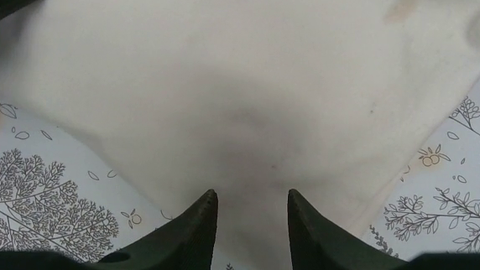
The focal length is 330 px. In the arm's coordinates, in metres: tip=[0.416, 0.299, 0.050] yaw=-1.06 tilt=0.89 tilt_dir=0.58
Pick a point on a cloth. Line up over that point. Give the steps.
Cloth: pixel (251, 75)
Going straight down, the gripper lands at: (254, 193)
Error right in the picture ≈ -0.001 m
Error up in the picture ≈ 0.057 m
Picture right, in the arm's axes = (cos(yaw), sin(yaw)) = (cos(-1.06), sin(-1.06)) = (0.489, -0.872)
Picture up, in the arm's axes = (-sin(yaw), cos(yaw)) = (0.872, 0.489)
Move = error right × picture right + error up × picture up = -0.001 × (0.489, -0.872) + 0.057 × (0.872, 0.489) = (0.049, 0.029) m
New position = tip + move = (0.416, 0.299) + (0.049, 0.029) = (0.465, 0.328) m
Distance to move = √(0.049² + 0.029²) = 0.057 m
Already lined up (within 0.02 m)? 0.057 ≥ 0.02, so no
